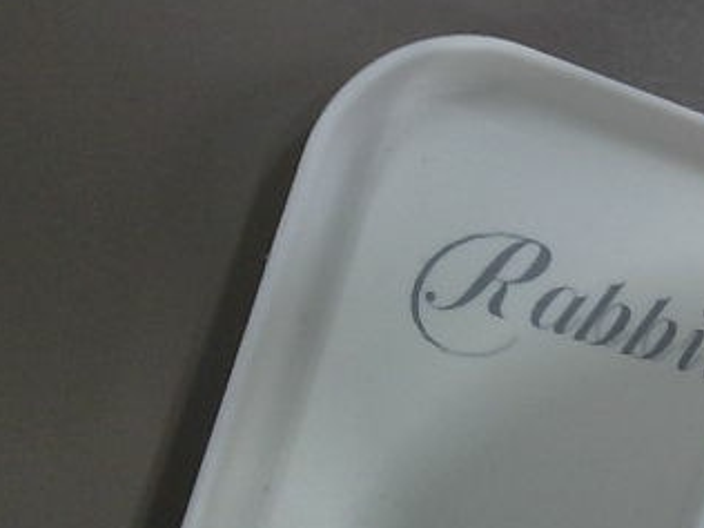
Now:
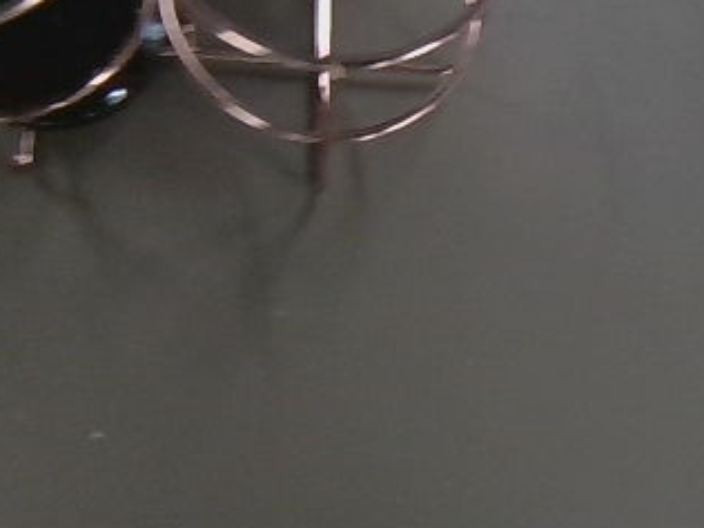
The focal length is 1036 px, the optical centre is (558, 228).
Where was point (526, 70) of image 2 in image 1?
out of view
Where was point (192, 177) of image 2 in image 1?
out of view
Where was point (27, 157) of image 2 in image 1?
out of view
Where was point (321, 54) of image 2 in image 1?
out of view
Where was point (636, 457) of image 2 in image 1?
out of view
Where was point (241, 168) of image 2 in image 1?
out of view
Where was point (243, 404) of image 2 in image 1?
out of view
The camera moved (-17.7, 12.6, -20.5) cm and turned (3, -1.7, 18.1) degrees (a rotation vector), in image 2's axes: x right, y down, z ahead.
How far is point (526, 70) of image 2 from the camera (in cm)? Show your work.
In image 1: out of view, so can't triangulate
Depth by eye ≈ 36.2 cm
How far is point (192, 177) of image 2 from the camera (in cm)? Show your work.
In image 1: out of view, so can't triangulate
Depth by eye ≈ 32.7 cm
